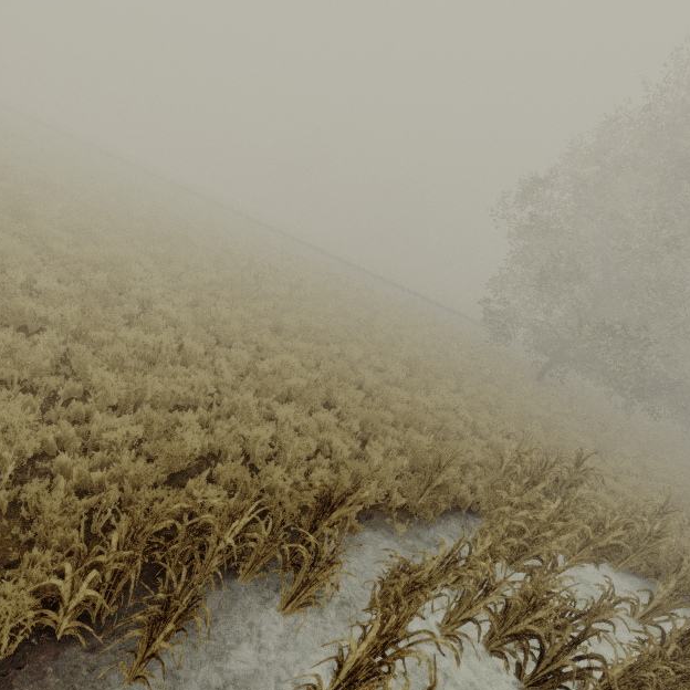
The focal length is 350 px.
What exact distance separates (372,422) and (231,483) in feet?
12.8

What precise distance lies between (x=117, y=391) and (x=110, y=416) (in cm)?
44

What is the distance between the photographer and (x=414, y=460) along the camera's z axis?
8.13 metres

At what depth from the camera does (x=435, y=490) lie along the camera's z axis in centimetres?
733

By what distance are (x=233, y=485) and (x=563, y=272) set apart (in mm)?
19964

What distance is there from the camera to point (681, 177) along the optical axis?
1438cm

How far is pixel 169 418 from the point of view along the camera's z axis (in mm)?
5815

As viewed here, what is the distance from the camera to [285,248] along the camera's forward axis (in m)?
29.8

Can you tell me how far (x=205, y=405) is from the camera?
23.2 ft

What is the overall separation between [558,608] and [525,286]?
25.8 m

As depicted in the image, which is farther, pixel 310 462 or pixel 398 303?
pixel 398 303

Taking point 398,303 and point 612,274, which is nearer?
point 612,274

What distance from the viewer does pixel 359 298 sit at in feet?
72.1

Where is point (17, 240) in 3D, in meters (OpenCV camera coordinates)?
(-8.68, -2.77, 9.40)

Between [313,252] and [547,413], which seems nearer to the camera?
[547,413]

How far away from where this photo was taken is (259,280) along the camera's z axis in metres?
15.9

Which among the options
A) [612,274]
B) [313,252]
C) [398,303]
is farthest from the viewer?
[313,252]

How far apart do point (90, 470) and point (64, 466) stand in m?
0.29

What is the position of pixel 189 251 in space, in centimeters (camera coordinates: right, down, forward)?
(-688, -414, 1567)

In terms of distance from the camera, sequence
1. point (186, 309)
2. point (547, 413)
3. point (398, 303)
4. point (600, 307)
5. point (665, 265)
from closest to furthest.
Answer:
point (186, 309), point (547, 413), point (665, 265), point (600, 307), point (398, 303)

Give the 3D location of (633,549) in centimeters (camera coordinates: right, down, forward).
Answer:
(643, 455, 789)

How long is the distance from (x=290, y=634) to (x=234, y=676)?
2.44ft
